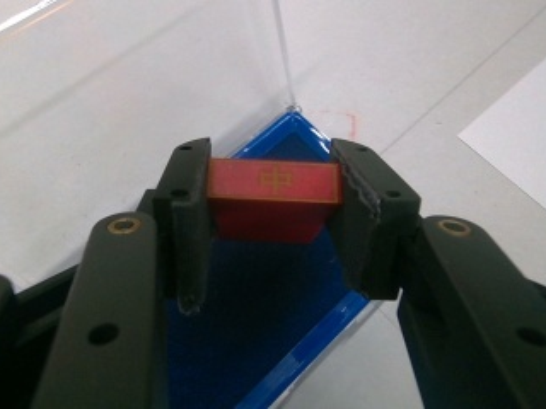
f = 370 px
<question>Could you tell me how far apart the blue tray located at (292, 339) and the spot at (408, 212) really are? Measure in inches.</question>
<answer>about 3 inches</answer>
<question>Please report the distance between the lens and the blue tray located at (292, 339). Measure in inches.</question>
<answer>about 5 inches</answer>
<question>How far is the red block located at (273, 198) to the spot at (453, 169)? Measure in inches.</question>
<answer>about 5 inches</answer>
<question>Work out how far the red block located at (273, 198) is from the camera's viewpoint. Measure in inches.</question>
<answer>about 4 inches</answer>
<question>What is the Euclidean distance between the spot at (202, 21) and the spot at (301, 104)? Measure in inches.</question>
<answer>about 3 inches</answer>
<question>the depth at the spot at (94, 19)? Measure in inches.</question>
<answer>about 8 inches</answer>
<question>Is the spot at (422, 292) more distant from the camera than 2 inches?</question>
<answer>yep</answer>
